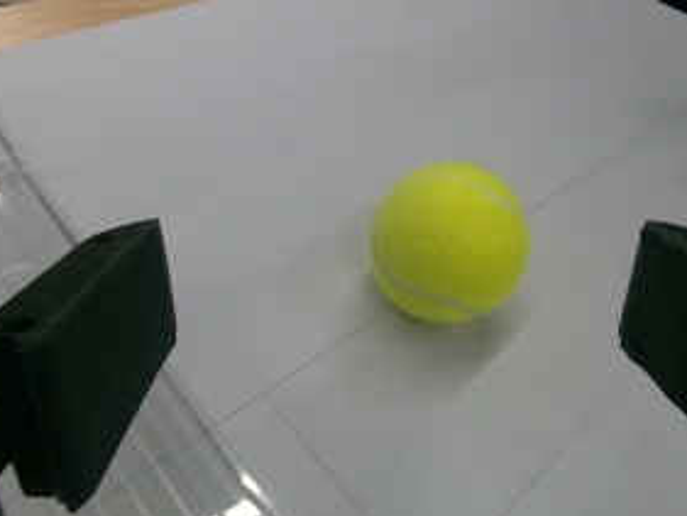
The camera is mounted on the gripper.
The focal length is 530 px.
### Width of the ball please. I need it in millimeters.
63

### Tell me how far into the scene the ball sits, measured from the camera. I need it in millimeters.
196

